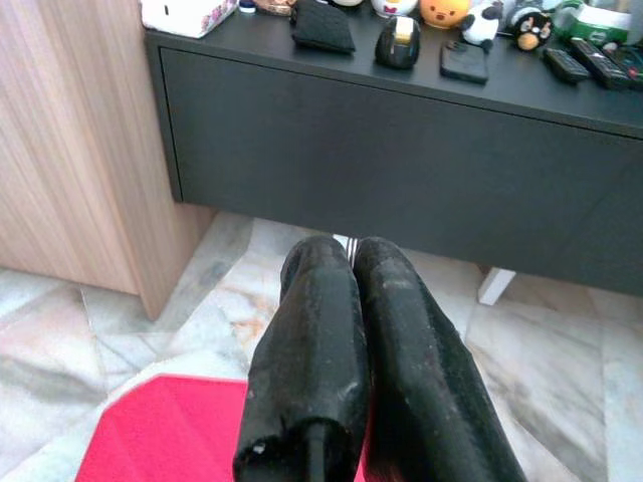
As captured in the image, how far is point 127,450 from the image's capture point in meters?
0.322

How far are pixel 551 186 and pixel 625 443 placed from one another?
0.573 m

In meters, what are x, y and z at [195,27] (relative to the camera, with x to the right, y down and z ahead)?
(-0.187, -0.310, 0.604)

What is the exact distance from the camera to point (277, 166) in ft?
2.439

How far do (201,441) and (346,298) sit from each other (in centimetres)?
32.8

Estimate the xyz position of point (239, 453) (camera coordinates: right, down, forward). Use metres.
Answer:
(-0.011, 0.029, 0.055)

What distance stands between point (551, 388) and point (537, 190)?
47.6cm

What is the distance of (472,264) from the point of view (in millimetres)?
1116

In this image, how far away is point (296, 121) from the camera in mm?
674

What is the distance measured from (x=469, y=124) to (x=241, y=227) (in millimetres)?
674

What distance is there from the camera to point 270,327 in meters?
0.066

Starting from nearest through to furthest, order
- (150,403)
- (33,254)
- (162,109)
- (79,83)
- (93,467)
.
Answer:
(93,467), (150,403), (79,83), (162,109), (33,254)

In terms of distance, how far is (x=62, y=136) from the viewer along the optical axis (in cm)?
56.9

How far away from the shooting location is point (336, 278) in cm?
6.8

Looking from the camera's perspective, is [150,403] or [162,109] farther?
[162,109]

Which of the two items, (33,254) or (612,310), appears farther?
(612,310)

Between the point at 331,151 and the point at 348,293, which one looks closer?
the point at 348,293

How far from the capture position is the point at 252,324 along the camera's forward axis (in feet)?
2.988

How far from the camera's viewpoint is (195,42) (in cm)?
60.8

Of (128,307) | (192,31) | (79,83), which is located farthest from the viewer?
(128,307)

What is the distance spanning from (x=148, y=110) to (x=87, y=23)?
0.179 m

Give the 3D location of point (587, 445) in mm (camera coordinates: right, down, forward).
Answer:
(531, 418, 815)

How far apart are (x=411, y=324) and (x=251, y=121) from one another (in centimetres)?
67.0
